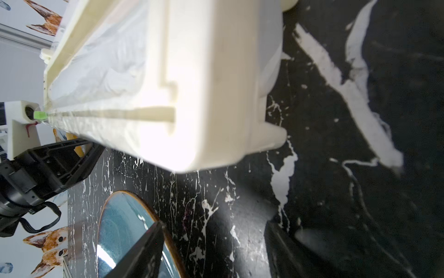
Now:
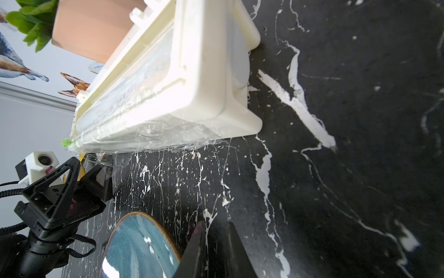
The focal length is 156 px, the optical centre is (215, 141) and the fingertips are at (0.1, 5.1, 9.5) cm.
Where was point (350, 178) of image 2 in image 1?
[412, 216]
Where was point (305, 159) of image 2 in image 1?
[346, 175]
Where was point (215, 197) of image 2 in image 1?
[217, 189]
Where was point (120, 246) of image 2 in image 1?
[114, 218]
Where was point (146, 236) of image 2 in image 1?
[139, 214]
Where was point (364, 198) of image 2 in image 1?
[426, 245]
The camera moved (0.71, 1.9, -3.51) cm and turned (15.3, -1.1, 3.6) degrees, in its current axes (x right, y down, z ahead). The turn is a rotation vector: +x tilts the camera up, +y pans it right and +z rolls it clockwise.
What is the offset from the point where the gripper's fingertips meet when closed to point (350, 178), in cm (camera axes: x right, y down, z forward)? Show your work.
In image 1: (412, 216)
Lens distortion: small
Without the rotation = (412, 216) rotated by (-15.3, 1.1, -3.6) degrees = (464, 263)
Parallax in x = 464 - 350 = 114 px
Pixels from centre = 464 - 215 = 249 px
Depth = (focal length * move right - pixels from centre * move ahead) / parallax = (156 * 0.71 - 249 * (-3.51)) / 114 = (110.76 - (-873.99)) / 114 = 984.75 / 114 = 8.6 cm
Right of the camera ≈ 7.6 cm
Down from the camera ≈ 1.9 cm
Offset = (right, down, depth) - fingertips = (7.6, 1.9, 8.6) - (0.1, 5.1, 9.5) = (7.5, -3.2, -0.9) cm
Between the fingers? no
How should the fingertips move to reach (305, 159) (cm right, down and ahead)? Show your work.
In image 1: (346, 175)
Lens distortion: small
Without the rotation = (346, 175) rotated by (-15.3, 1.1, -3.6) degrees = (368, 214)
Parallax in x = 368 - 305 = 63 px
Pixels from centre = 368 - 215 = 153 px
Depth = (focal length * move right - pixels from centre * move ahead) / parallax = (156 * 0.71 - 153 * (-3.51)) / 63 = (110.76 - (-537.03)) / 63 = 647.79 / 63 = 10.3 cm
Right of the camera = (x - centre x) * depth / focal length = (305 - 215) * 10.3 / 156 = 5.9 cm
Down from the camera = (y - centre y) * depth / focal length = (159 - 141) * 10.3 / 156 = 1.2 cm
Offset = (right, down, depth) - fingertips = (5.9, 1.2, 10.3) - (0.1, 5.1, 9.5) = (5.8, -3.9, 0.8) cm
Between the fingers? no
